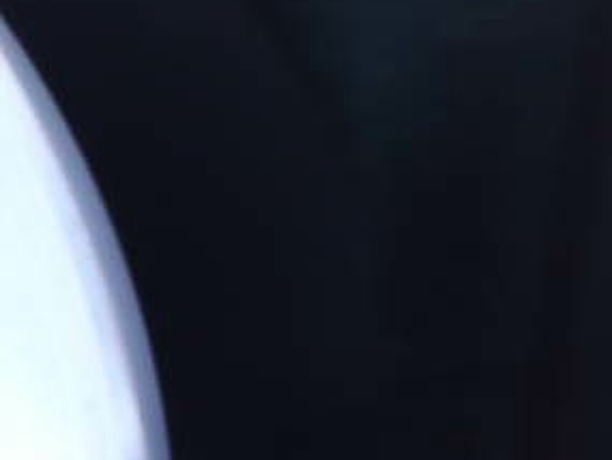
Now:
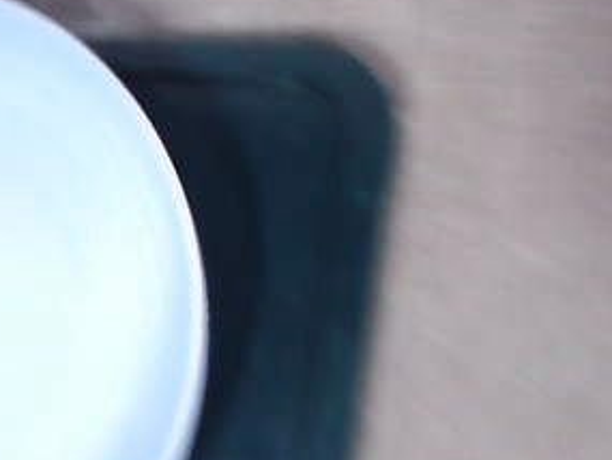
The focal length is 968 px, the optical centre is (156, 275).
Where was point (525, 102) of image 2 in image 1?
out of view
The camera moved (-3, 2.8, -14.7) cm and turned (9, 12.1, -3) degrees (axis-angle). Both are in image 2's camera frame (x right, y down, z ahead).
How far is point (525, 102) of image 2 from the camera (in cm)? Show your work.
Match in image 1: out of view, so can't triangulate
Depth ≈ 24.8 cm
